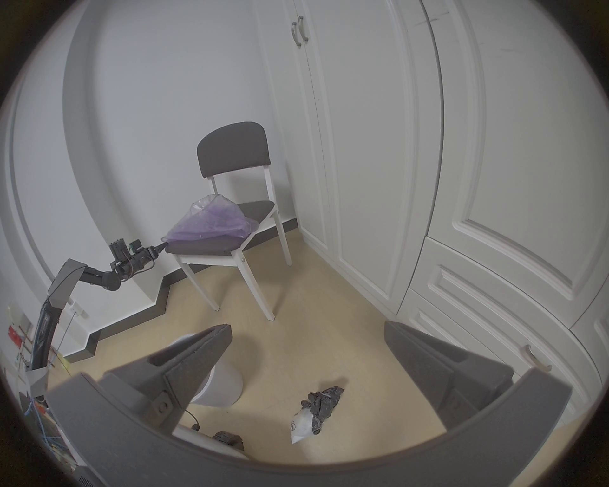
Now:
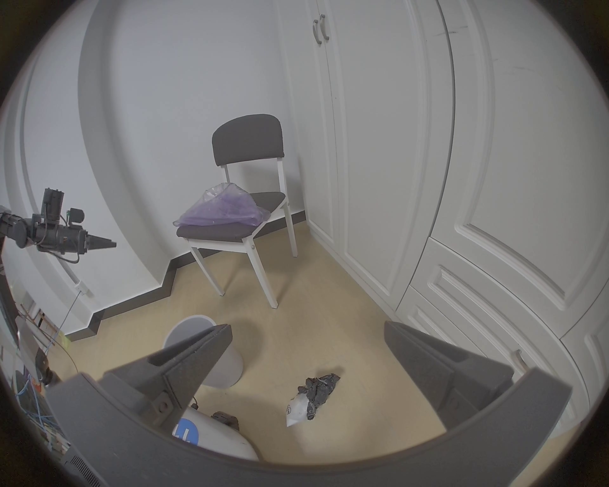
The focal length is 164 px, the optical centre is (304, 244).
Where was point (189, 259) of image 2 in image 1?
[181, 275]
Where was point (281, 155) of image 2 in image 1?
[267, 162]
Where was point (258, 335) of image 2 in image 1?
[256, 350]
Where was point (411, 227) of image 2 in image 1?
[406, 227]
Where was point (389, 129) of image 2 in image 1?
[376, 126]
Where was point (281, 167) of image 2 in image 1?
[268, 174]
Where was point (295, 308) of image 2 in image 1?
[292, 319]
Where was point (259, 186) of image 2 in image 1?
[247, 196]
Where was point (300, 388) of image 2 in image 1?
[303, 402]
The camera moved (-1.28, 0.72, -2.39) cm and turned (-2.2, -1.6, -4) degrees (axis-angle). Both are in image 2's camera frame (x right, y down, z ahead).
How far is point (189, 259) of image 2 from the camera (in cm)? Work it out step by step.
Match in image 1: (181, 275)
Lens distortion: too large to triangulate
Depth ~ 108.7 cm
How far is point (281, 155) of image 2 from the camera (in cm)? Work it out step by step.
Match in image 1: (267, 162)
Lens distortion: too large to triangulate
Depth ~ 66.2 cm
